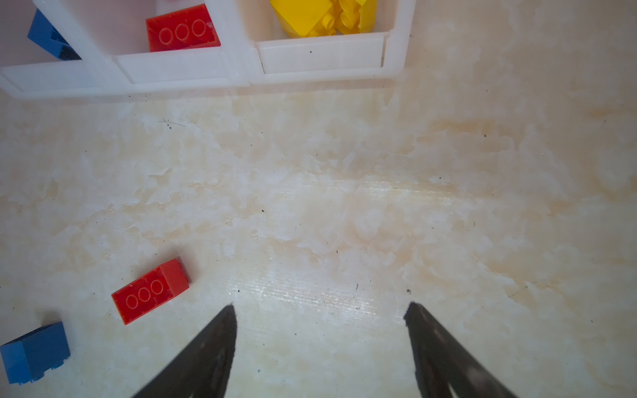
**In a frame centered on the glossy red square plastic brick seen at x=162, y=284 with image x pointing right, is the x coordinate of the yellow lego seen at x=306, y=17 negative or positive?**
positive

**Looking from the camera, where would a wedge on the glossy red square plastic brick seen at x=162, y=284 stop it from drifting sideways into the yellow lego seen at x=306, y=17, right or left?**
right

